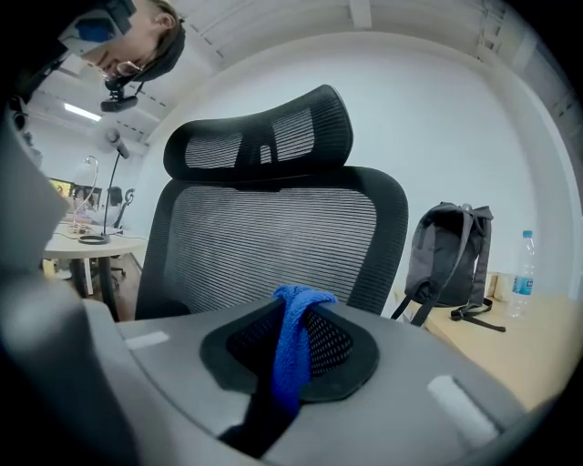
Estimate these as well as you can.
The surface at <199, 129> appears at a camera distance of 218 mm.
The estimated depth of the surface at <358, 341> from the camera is 48 mm.
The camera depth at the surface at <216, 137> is 218 mm.
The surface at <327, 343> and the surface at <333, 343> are 7 mm apart.
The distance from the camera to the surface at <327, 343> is 68 mm.
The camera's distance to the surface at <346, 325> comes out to 61 mm.
